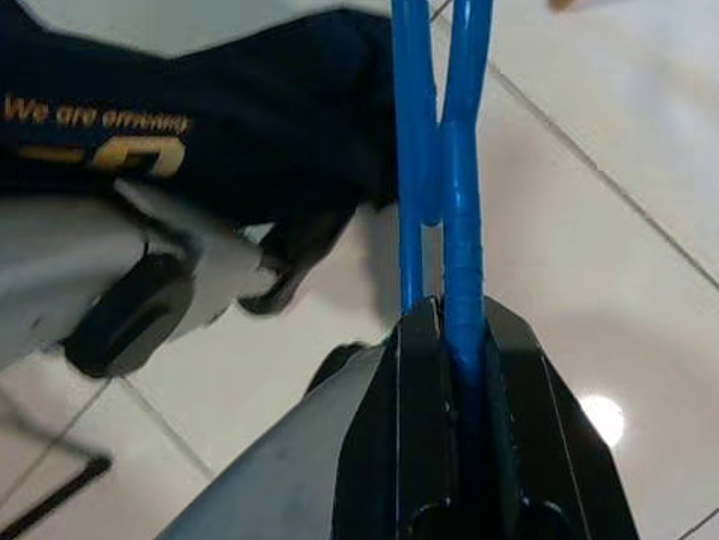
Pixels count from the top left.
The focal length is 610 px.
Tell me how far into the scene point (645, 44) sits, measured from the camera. About 23.3 inches.
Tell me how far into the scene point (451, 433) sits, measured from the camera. About 2.8 inches.
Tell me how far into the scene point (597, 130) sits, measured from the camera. About 24.1 inches.
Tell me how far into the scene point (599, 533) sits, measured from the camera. About 2.4 inches.
